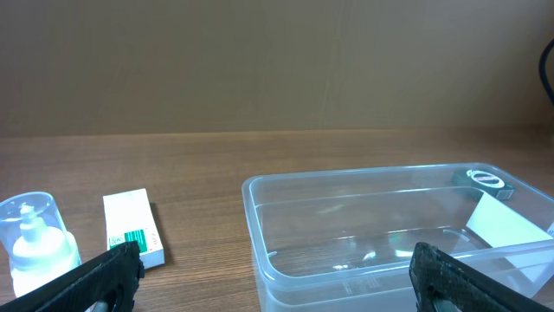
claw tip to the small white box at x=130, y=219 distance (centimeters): 28.2
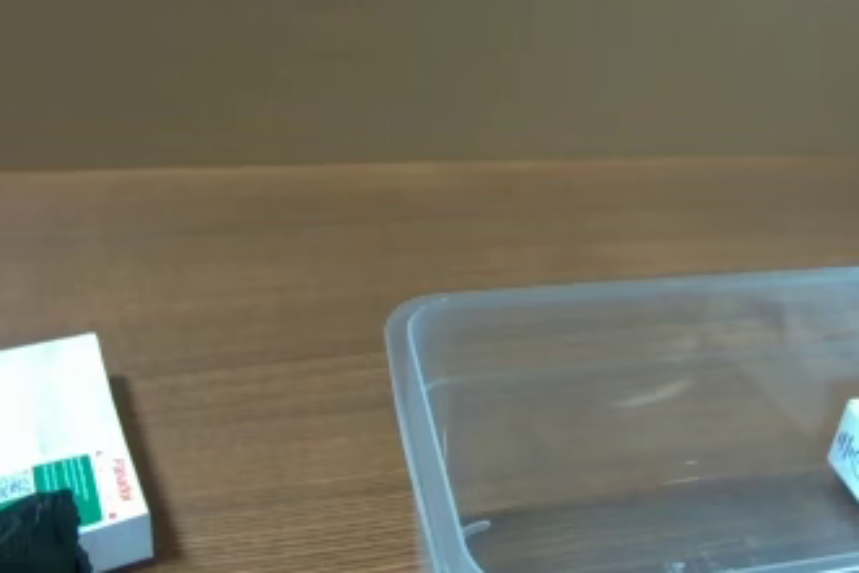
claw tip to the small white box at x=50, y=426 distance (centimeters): 28.2
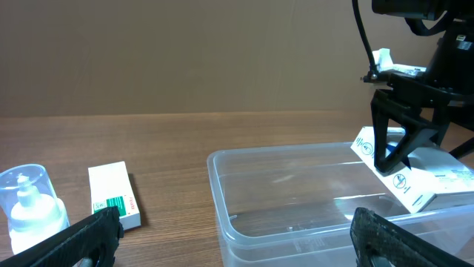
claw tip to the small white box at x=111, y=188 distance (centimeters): 28.2
